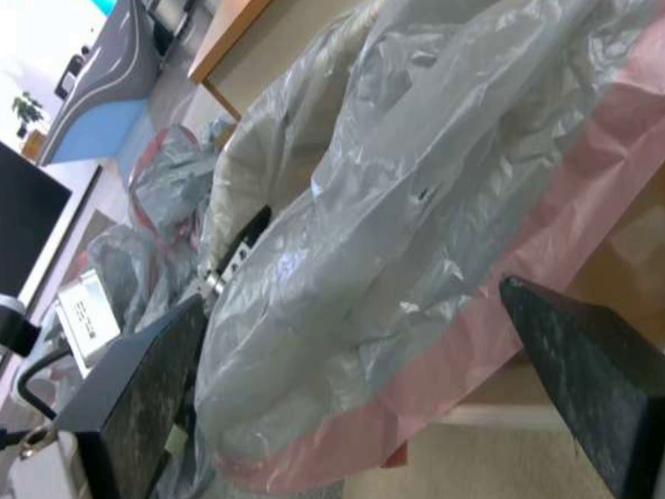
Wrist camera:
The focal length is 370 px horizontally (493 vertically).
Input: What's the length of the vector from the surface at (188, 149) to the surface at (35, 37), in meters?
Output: 5.217 m or so.
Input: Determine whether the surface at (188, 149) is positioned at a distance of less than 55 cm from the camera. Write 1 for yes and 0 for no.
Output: 0
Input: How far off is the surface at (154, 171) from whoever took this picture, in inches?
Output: Depth: 36.7 in.
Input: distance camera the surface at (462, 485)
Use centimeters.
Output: I'd estimate 47.1 cm.
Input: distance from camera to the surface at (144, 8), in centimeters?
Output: About 506.1 cm.
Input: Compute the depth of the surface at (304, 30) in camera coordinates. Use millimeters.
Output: 387 mm, roughly.
